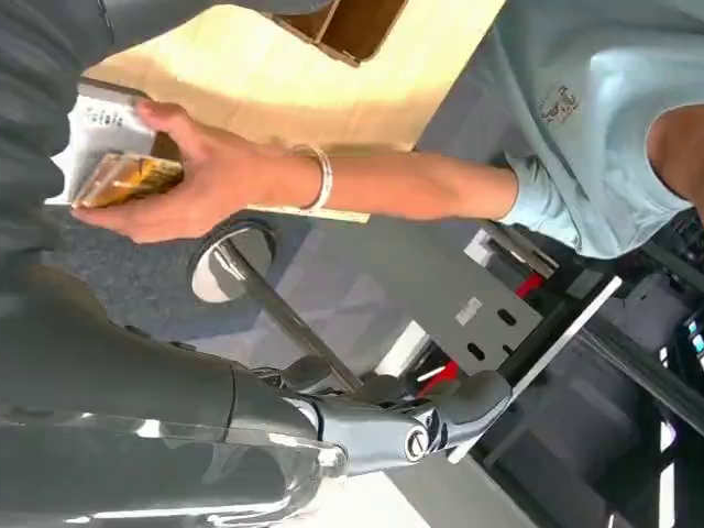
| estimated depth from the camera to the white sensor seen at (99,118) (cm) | 35.5 |
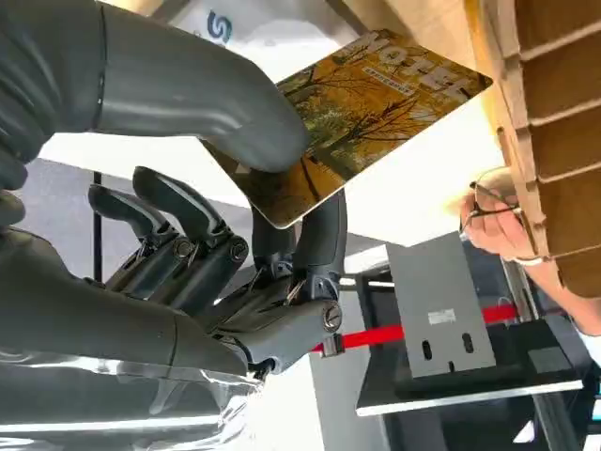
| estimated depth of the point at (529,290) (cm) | 129.1 |
